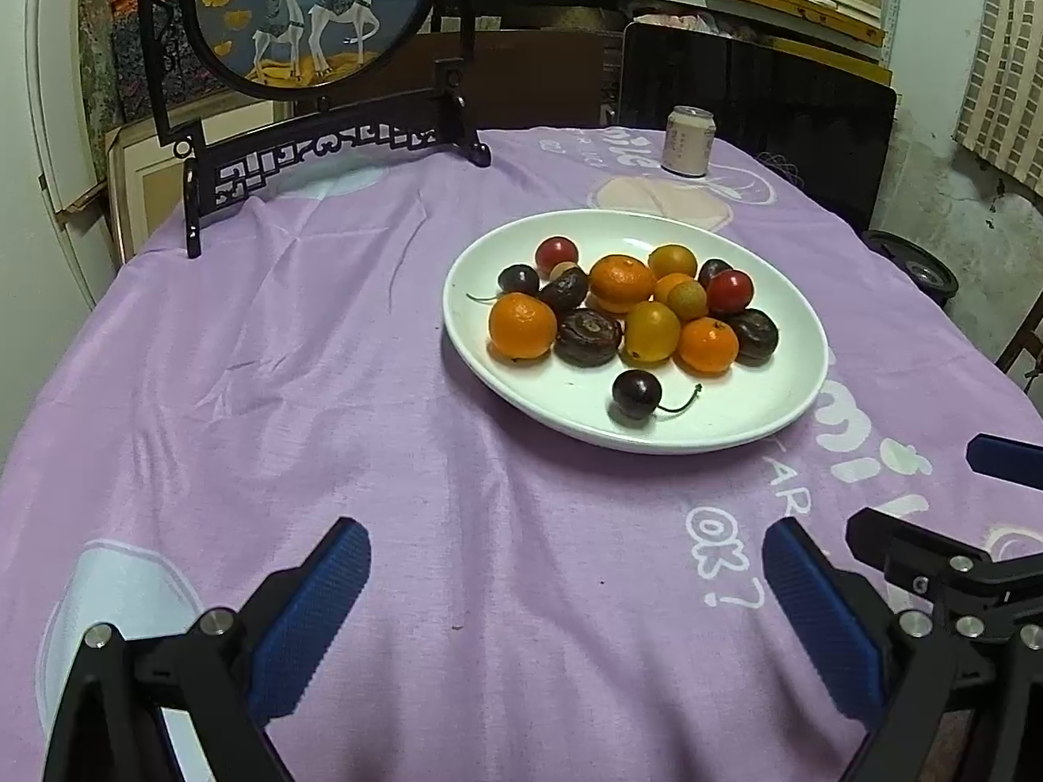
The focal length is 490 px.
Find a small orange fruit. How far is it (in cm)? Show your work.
Position in the image: (522, 323)
Edges: (488, 326), (556, 326)
Size in the image = 556 − 488 = 68 px
True size ≈ 4.0 cm
Distance from the camera = focal length × true size / size in the image = 490 × 4.0 / 68 = 28.8 cm
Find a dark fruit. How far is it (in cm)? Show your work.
Position in the image: (588, 338)
Edges: (557, 330), (619, 346)
Size in the image = √((619 − 557)² + (346 − 330)²) = 64 px
True size ≈ 3.9 cm
Distance from the camera = focal length × true size / size in the image = 490 × 3.9 / 64 = 29.9 cm
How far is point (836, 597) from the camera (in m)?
0.076
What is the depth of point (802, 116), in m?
1.189
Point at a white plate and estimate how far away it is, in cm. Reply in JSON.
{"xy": [743, 406], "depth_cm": 28.3}
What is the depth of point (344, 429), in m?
0.252
